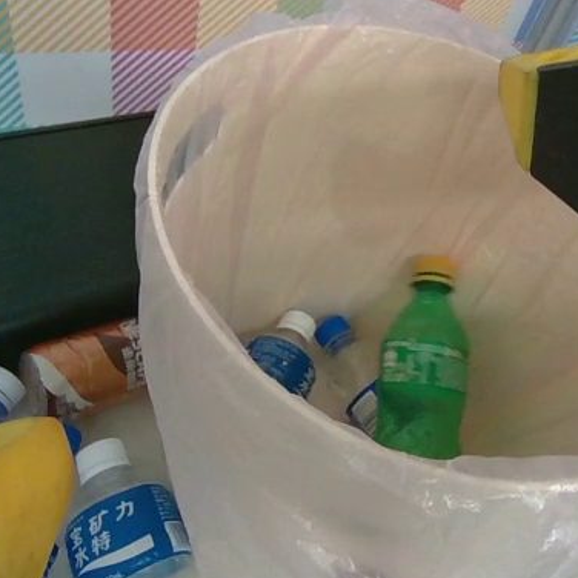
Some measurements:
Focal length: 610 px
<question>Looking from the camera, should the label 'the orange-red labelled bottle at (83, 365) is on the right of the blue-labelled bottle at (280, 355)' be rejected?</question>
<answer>yes</answer>
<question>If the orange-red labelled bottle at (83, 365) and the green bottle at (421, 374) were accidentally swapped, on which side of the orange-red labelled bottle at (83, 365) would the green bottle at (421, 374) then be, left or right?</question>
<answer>left</answer>
